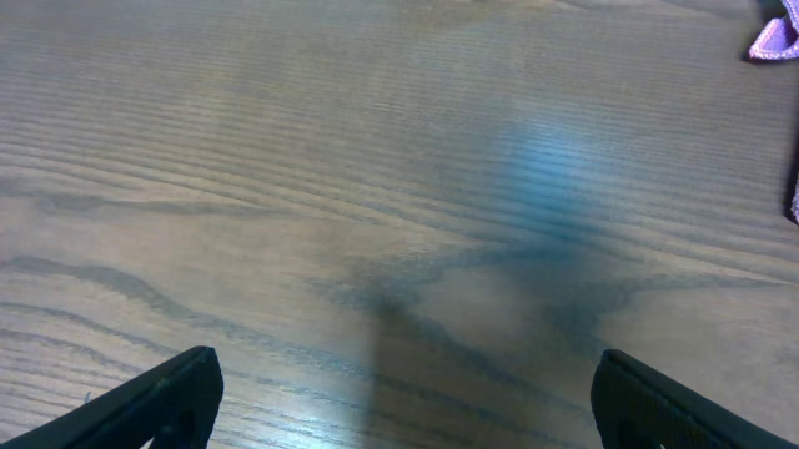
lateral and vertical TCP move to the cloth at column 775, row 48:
right 22.8 cm, up 6.2 cm
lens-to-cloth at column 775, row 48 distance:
24.5 cm
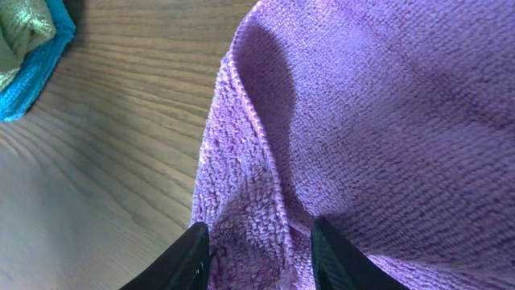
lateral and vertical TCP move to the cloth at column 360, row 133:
right 3.9 cm, up 3.4 cm
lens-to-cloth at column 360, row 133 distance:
9.8 cm
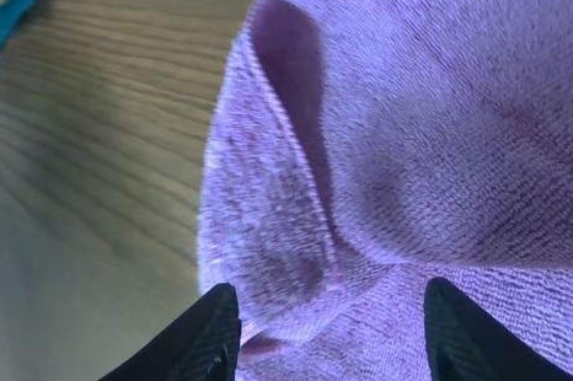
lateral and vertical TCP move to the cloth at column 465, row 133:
right 4.7 cm, up 2.5 cm
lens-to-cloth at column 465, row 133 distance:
13.2 cm
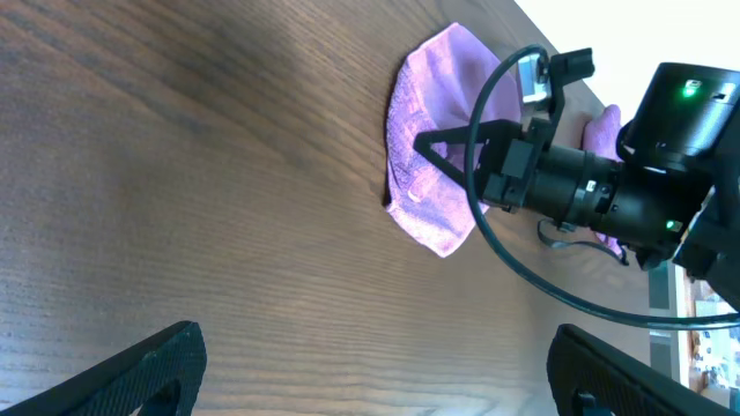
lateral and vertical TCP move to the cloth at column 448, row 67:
right 8.1 cm, up 3.2 cm
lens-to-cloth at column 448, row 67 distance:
40.4 cm
